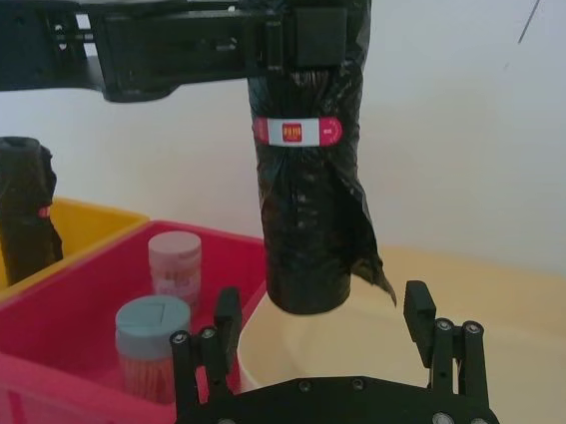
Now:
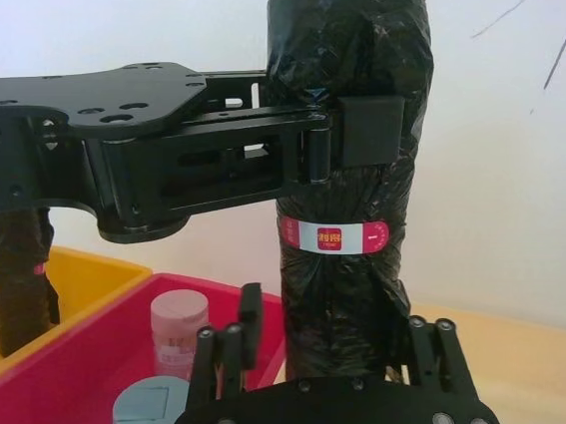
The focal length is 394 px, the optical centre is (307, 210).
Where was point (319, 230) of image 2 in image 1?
[284, 126]
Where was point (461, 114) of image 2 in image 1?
[439, 68]
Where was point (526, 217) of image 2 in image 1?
[498, 168]
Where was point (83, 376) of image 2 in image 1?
[88, 305]
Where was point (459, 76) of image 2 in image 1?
[437, 31]
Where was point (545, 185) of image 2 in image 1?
[515, 136]
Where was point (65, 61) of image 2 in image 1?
hidden
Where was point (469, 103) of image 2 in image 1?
[446, 58]
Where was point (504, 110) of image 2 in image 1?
[479, 64]
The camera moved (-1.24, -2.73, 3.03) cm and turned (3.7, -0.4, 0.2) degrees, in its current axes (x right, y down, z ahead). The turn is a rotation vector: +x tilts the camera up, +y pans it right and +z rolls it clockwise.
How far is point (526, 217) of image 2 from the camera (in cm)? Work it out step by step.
Same point in image 1: (498, 168)
Lens distortion: small
With the camera's turn undone = (498, 168) rotated by (-3.7, 0.4, -0.2) degrees = (500, 193)
Parallax in x = 500 - 526 = -26 px
Pixels from centre = 500 - 307 = 193 px
Depth = (focal length · move right - pixels from centre · move ahead) / parallax = (394 · (-1.24) - 193 · 3.03) / (-26) = (-488.56 - 584.79) / (-26) = -1073.35 / (-26) = 41.3 cm
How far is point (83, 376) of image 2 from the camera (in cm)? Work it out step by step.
Same point in image 1: (88, 305)
Lens distortion: small
With the camera's turn undone = (88, 305) rotated by (-3.7, 0.4, -0.2) degrees = (88, 333)
Parallax in y = 333 - 376 = -43 px
Pixels from centre = 333 - 210 = 123 px
Depth = (focal length · move down - pixels from centre · move ahead) / parallax = (394 · (-2.73) - 123 · 3.03) / (-43) = (-1075.62 - 372.69) / (-43) = -1448.31 / (-43) = 33.7 cm
